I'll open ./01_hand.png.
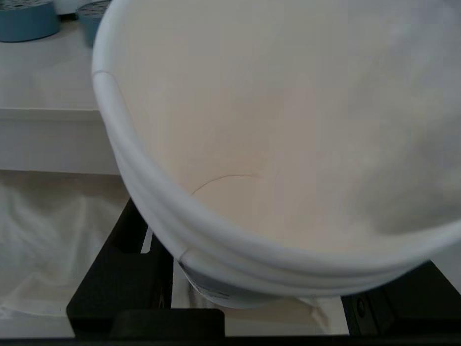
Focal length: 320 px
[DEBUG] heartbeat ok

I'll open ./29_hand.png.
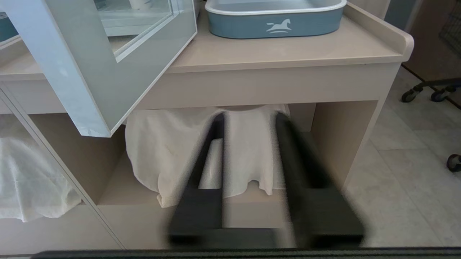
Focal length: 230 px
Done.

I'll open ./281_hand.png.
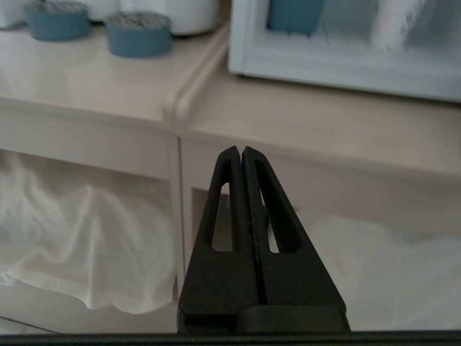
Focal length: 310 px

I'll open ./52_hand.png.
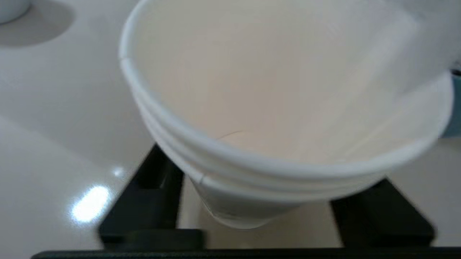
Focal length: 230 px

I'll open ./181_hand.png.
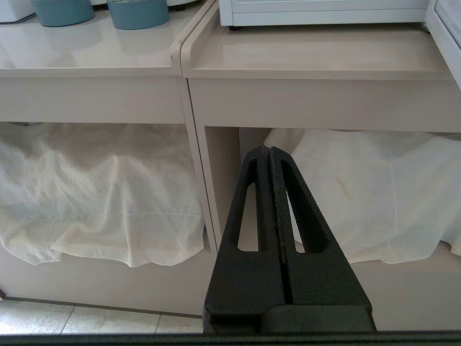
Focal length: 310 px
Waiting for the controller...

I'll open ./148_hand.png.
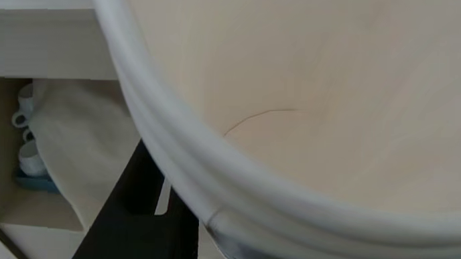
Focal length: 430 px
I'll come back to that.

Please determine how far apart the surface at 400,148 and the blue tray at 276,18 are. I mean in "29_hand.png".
About 150.4 centimeters.
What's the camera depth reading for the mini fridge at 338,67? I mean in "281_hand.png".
It's 45.5 centimeters away.
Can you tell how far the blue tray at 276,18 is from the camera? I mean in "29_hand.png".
About 52.9 centimeters from the camera.
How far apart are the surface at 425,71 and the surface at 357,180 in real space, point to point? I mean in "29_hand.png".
Straight line: 163.5 centimeters.
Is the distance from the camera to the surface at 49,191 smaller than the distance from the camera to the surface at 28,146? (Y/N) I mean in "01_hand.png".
N.
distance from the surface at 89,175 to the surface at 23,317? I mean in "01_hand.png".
approx 37.6 centimeters
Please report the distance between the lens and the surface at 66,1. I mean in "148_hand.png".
About 48.0 centimeters.
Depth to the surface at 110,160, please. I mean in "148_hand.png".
The camera is 83.7 centimeters from the surface at 110,160.
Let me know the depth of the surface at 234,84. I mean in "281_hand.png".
Looks like 47.1 centimeters.
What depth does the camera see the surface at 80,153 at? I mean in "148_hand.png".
It's about 85.0 centimeters away.
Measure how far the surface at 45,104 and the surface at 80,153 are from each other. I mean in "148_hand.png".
I get 12.2 centimeters.
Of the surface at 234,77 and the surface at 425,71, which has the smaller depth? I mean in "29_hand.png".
That would be the surface at 234,77.
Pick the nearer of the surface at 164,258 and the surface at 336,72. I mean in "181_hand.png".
The surface at 336,72 is closest.
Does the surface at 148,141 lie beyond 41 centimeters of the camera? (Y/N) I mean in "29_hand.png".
Y.
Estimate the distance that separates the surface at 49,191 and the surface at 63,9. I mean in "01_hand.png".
37.5 centimeters
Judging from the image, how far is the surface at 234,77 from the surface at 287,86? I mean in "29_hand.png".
They're about 11.6 centimeters apart.
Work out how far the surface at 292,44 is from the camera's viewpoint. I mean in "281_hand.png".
It's roughly 47.6 centimeters from the lens.
